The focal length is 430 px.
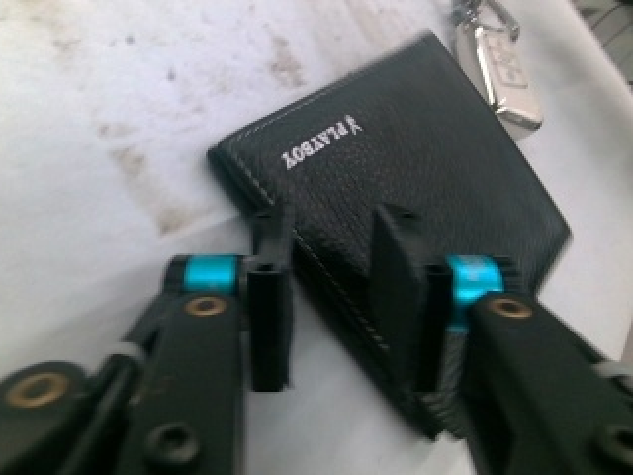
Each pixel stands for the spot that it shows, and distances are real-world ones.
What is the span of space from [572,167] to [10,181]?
281 mm

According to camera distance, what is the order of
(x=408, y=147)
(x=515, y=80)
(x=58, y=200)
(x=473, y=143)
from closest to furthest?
(x=58, y=200) < (x=408, y=147) < (x=473, y=143) < (x=515, y=80)

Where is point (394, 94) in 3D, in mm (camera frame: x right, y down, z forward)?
(28, -51, 154)

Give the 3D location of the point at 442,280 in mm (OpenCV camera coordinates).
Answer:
(22, 7, 76)

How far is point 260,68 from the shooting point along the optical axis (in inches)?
5.45

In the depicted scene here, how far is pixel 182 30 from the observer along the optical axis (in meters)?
0.126

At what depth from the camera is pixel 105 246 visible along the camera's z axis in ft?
0.294

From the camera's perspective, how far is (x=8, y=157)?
0.085 metres

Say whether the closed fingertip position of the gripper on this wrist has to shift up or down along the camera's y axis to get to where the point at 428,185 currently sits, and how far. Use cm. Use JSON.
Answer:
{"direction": "up", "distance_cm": 2.4}

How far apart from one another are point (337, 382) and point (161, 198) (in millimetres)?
64

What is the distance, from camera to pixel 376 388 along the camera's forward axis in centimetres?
10.8

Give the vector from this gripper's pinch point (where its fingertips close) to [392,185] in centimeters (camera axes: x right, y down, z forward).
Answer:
(1.8, -2.3, 1.4)

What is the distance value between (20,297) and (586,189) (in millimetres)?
287

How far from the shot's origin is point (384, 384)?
104 mm

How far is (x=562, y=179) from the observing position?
248 mm

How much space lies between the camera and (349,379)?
10.9 cm

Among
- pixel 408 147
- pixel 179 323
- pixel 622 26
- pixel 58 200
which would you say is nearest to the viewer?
pixel 179 323

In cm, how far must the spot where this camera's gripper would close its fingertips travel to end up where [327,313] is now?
1.7

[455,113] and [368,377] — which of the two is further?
[455,113]

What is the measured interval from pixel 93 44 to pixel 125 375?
0.289ft

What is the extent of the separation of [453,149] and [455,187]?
19 millimetres

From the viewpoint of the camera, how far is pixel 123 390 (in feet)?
0.191

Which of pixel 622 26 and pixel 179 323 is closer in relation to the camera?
pixel 179 323

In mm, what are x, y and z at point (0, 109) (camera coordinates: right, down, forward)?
(-67, -27, 87)

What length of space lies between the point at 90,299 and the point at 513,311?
7.9 cm

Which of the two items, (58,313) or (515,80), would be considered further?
(515,80)

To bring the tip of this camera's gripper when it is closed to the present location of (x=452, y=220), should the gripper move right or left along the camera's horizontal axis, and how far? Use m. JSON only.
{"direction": "right", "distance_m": 0.039}
